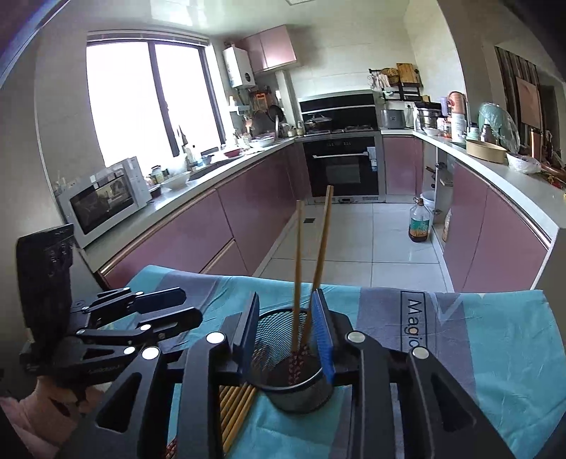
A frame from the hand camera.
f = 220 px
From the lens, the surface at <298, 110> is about 2.3 metres away.
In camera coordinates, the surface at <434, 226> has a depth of 1.4 metres.
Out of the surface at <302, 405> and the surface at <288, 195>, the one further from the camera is the surface at <288, 195>.
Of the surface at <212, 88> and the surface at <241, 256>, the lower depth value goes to the surface at <241, 256>.
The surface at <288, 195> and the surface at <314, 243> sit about 0.6 metres from each other.
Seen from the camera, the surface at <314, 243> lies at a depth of 1.8 metres.
